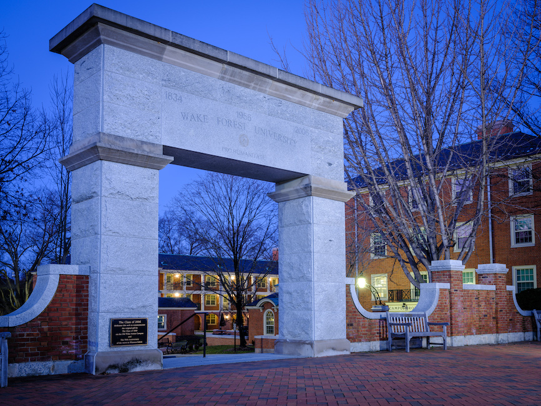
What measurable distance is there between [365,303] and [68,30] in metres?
28.1

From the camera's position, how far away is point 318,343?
31.8ft

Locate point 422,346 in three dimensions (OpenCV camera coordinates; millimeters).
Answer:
(3460, 3269, 11969)

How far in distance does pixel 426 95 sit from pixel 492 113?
188 centimetres

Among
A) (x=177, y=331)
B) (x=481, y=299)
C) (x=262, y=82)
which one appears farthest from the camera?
(x=177, y=331)

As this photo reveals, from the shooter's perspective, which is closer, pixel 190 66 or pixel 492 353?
pixel 190 66

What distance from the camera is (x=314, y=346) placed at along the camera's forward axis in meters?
9.62

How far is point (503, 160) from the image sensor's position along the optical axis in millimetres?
19047

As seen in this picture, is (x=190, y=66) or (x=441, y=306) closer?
(x=190, y=66)

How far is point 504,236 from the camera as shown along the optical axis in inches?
1174

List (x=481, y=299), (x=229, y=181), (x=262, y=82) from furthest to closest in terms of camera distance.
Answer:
(x=229, y=181) → (x=481, y=299) → (x=262, y=82)

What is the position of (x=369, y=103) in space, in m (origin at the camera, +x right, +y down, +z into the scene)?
(2.94, -2.95, 15.61)

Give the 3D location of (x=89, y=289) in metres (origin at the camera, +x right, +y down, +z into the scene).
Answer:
(-2.53, 1.21, 7.38)

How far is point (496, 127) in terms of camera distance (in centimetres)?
1888

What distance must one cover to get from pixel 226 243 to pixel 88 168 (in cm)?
2103

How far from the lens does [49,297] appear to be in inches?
279

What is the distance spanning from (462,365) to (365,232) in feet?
27.3

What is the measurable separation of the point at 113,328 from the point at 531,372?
614 centimetres

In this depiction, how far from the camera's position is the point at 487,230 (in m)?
30.3

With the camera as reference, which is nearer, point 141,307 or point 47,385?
point 47,385

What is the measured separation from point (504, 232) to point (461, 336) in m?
18.7

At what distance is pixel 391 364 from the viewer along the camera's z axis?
8484 mm

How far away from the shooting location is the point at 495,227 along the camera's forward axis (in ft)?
99.0
